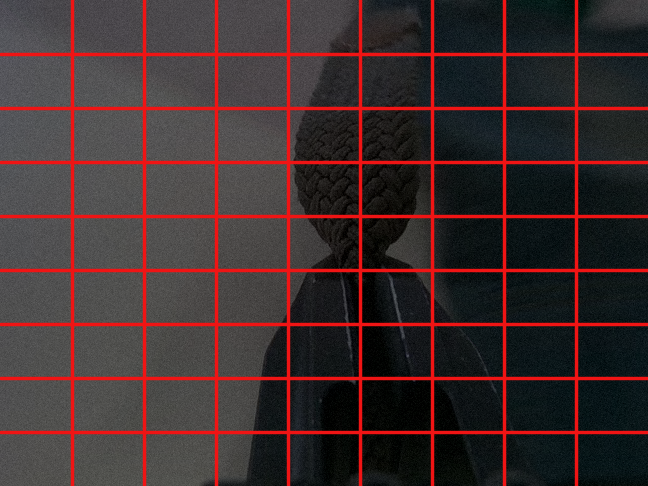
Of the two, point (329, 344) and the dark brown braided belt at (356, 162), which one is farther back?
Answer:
the dark brown braided belt at (356, 162)
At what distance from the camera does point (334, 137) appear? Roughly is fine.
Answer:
about 10 centimeters
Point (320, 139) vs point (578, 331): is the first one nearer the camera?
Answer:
yep
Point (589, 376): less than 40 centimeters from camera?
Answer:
yep
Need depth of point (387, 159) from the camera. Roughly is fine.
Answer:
about 9 centimeters
